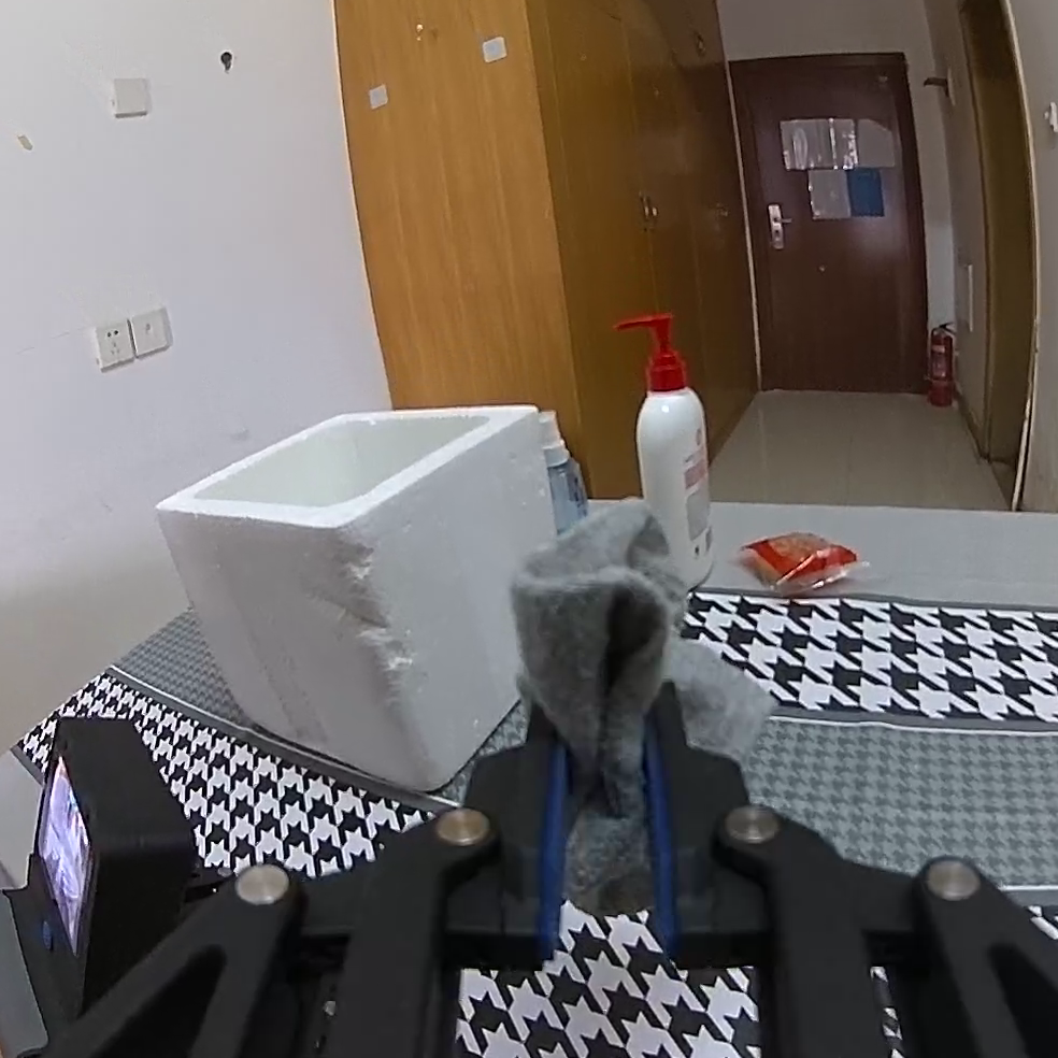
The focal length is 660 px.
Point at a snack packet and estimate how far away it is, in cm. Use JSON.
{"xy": [802, 558], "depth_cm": 46.3}
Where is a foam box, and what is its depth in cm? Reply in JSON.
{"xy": [377, 594], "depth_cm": 27.6}
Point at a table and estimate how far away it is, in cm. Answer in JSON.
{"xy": [947, 766], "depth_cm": 29.0}
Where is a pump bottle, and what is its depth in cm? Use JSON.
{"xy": [675, 465], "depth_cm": 44.6}
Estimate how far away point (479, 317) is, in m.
1.599
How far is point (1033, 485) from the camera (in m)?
1.785
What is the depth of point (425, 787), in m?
0.320
